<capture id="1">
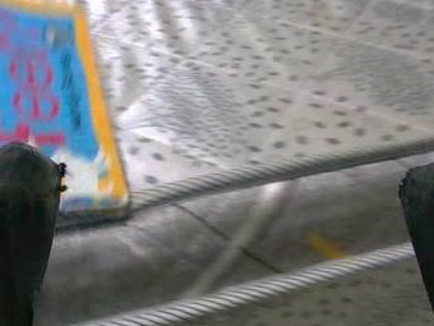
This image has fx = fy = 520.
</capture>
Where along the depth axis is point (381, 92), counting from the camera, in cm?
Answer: 38.8 centimeters
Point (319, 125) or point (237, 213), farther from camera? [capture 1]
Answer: Point (319, 125)
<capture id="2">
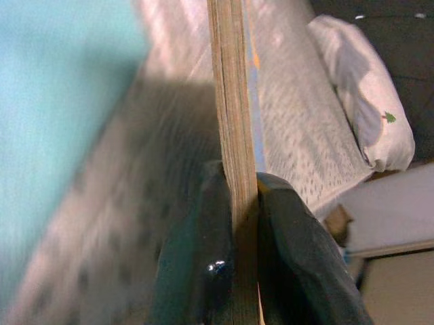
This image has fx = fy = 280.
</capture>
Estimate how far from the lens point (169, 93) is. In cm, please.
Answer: 18.0 centimeters
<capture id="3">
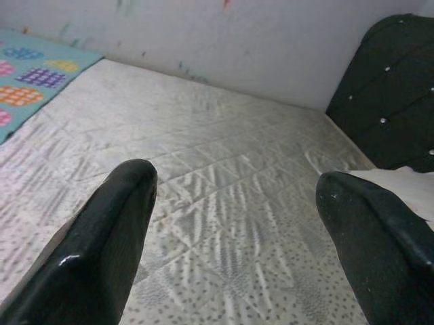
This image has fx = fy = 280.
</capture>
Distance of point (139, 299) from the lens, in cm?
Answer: 43.7 centimeters
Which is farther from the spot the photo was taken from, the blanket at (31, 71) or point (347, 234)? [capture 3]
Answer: The blanket at (31, 71)
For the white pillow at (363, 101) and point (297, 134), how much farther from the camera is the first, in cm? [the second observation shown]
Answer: 38.3 centimeters
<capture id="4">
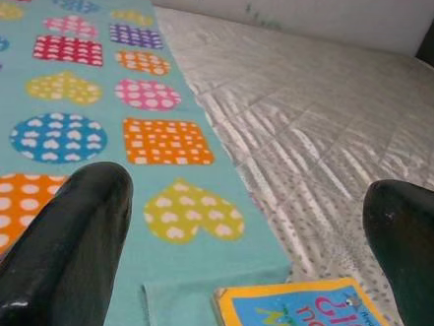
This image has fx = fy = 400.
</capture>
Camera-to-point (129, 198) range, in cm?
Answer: 10.2 centimeters
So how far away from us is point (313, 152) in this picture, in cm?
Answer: 73.3 centimeters
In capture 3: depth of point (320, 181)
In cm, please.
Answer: 10.2 centimeters
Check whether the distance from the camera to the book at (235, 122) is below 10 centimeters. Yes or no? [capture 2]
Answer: Yes
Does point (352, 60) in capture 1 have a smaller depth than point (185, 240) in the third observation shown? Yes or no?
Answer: Yes
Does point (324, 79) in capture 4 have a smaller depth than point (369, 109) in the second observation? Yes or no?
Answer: No
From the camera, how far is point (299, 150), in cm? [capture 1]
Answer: 33.3 centimeters
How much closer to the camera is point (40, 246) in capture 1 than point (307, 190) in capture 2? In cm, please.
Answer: 22.5 centimeters
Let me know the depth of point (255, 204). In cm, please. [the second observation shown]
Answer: 7.9 centimeters
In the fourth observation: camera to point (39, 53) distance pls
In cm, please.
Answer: 78.7 centimeters
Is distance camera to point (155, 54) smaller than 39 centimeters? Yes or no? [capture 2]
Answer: Yes
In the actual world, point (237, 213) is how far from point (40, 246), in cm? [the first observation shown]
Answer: 22.1 centimeters
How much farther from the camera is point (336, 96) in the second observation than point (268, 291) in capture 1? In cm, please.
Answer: 38.7 centimeters
